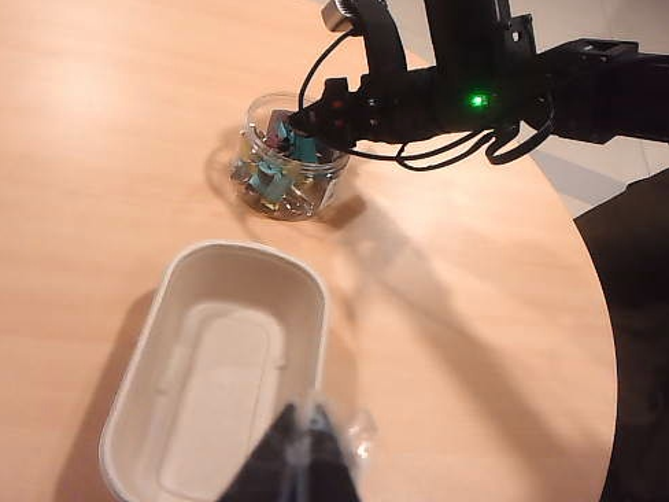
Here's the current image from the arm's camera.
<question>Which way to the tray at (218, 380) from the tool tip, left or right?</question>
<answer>The side of the gripper that the tray at (218, 380) is on is the left.</answer>
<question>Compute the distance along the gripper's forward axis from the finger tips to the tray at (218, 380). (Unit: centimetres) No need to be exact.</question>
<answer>The approach-axis offset between the TCP and the tray at (218, 380) is 23cm.</answer>
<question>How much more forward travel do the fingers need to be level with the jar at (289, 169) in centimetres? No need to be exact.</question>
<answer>Counting only the direction the gripper points, the jar at (289, 169) is ahead of the jaw tips by 38cm.</answer>
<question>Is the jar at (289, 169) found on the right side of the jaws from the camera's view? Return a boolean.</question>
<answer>false</answer>
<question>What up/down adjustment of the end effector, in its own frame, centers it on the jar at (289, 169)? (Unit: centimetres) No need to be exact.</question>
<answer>The up/down offset of the jar at (289, 169) from the tool axis, in the tool frame, is 16cm down.</answer>
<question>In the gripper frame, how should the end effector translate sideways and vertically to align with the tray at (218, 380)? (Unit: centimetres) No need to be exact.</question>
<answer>The in-plane displacement from the gripper axis to the tray at (218, 380) amounts to 9cm to the left and 24cm down.</answer>
